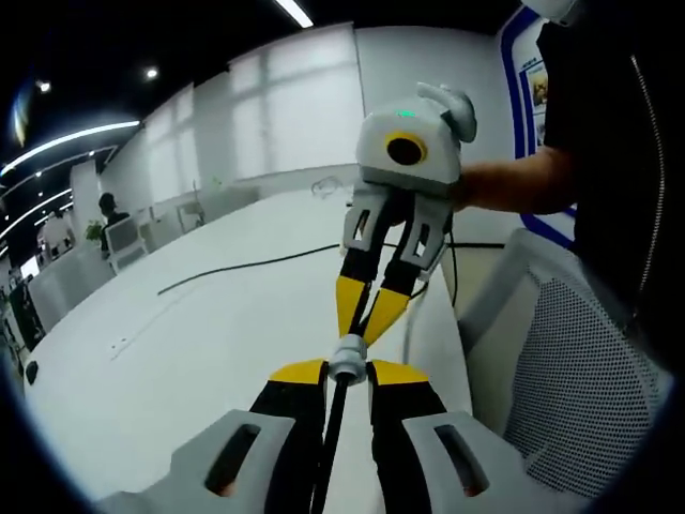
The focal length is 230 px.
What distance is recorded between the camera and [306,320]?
350 millimetres

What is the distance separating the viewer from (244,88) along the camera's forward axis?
6.804ft

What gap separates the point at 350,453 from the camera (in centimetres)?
15.5

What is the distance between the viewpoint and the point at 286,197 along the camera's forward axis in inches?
64.42

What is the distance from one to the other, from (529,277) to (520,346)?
7.9 centimetres

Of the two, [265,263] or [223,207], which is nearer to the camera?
[265,263]

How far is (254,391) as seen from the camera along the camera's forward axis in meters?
0.227

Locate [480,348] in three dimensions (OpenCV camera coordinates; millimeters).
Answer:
(184, 122, 256)

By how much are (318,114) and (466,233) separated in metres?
2.154

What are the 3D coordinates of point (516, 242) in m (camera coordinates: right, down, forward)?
(0.209, -0.021, 0.221)

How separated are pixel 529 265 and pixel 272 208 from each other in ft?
4.336

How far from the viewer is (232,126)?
2332 millimetres

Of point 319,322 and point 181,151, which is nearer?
point 319,322

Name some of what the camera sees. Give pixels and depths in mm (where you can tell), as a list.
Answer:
- gland (346, 359): 119 mm
- mesh chair (578, 363)

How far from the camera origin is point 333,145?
2.269m

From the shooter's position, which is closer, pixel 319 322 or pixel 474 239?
pixel 319 322

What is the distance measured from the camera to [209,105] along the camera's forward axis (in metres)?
2.221

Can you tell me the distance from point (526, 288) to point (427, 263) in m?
0.159
